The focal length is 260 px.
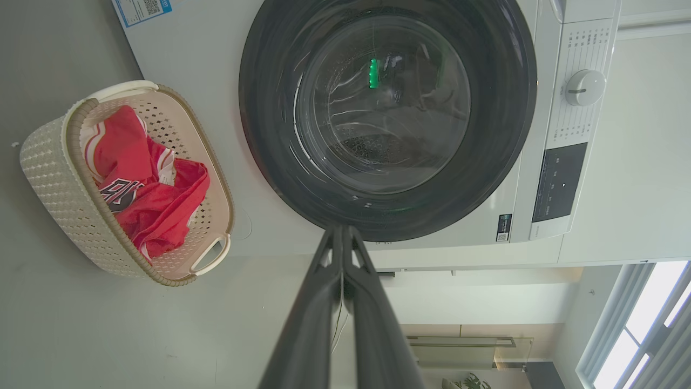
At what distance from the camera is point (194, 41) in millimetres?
448

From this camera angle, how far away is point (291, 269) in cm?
117.2

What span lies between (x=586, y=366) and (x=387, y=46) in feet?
15.743

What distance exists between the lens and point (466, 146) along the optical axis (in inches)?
18.57

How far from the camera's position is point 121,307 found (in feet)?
1.413

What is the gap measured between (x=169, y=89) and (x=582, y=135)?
2.300ft

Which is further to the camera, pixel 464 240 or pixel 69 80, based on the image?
pixel 464 240

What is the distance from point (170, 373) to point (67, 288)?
280mm

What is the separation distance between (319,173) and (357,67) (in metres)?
0.210

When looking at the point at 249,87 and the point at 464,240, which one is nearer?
the point at 249,87

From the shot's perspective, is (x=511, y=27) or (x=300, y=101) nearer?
(x=511, y=27)

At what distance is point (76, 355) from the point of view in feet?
1.170

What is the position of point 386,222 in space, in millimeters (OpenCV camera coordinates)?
(79, 32, 533)

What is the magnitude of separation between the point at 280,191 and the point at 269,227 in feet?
0.402

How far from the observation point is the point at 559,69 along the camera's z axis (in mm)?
423

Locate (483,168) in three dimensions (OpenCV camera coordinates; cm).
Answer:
(24.2, -6.8, 46.5)

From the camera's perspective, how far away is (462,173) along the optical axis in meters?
0.483

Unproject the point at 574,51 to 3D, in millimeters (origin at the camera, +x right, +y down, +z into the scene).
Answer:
(368, -253, 409)

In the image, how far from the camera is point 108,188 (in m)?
0.351

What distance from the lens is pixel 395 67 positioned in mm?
478

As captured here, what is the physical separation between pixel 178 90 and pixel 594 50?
71.8 cm
